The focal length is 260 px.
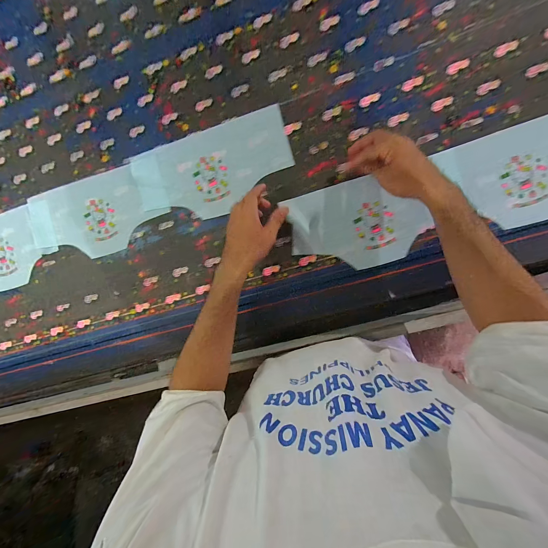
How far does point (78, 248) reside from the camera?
58.3 cm

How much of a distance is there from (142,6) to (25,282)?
659 mm

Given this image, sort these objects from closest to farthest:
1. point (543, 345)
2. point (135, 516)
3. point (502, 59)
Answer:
point (135, 516) → point (543, 345) → point (502, 59)

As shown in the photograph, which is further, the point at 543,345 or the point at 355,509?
the point at 543,345

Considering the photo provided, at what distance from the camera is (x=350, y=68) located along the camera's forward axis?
0.479 meters

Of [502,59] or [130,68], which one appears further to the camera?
[130,68]

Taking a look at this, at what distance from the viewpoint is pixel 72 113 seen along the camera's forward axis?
56.4 centimetres

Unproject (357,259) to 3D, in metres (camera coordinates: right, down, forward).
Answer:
(0.163, -0.028, 0.508)

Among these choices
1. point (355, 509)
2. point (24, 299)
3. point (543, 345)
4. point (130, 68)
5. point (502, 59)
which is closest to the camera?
point (355, 509)

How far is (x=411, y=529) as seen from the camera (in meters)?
0.165

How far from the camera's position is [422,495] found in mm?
184

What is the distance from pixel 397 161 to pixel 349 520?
41.5cm

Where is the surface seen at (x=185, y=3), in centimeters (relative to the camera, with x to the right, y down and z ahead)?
(-17.5, -53.5, 51.2)

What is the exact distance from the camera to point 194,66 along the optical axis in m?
0.518

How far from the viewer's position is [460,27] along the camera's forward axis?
45.0 centimetres

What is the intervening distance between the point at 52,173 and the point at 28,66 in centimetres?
23.3

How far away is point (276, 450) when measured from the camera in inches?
9.67

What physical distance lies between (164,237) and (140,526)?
0.471 m

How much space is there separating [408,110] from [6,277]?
37.48 inches

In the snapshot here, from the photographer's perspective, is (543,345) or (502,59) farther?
(502,59)

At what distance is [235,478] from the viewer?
22.8cm

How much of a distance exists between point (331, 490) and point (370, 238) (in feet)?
1.332

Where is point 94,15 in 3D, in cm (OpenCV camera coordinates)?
(-37.5, -53.9, 54.1)
